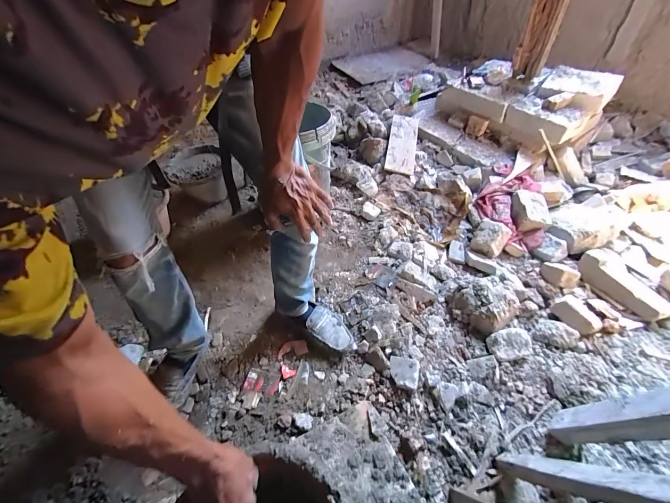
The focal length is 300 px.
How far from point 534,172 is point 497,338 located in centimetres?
87.0

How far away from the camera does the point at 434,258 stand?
106.6 cm

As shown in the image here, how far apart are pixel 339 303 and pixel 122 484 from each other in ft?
2.159

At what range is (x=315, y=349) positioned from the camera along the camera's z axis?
2.895 ft

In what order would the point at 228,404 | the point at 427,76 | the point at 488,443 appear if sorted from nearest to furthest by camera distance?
the point at 488,443 → the point at 228,404 → the point at 427,76

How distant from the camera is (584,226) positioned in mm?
1130

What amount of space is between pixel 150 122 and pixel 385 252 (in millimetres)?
922

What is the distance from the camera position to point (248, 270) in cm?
106.0

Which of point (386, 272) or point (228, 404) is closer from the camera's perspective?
point (228, 404)

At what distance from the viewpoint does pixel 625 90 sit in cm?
168.9

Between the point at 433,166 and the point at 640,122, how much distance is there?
4.051 ft

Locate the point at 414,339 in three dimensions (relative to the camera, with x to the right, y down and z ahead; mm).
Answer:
(230, 255, 870)

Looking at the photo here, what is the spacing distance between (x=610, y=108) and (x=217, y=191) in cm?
220.4

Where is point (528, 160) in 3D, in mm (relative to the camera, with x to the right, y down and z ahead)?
(856, -404, 1325)

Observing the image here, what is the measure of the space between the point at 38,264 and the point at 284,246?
0.486m

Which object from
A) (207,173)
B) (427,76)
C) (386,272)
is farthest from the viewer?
(427,76)

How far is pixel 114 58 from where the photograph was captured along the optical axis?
16.4 cm

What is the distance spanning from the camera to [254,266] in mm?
1069

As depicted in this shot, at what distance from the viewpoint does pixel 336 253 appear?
3.596 ft

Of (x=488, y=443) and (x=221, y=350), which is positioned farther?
(x=221, y=350)

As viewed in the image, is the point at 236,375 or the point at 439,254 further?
the point at 439,254

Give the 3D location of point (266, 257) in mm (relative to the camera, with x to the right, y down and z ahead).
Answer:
(-251, 20, 1090)

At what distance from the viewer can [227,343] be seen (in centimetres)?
90.3
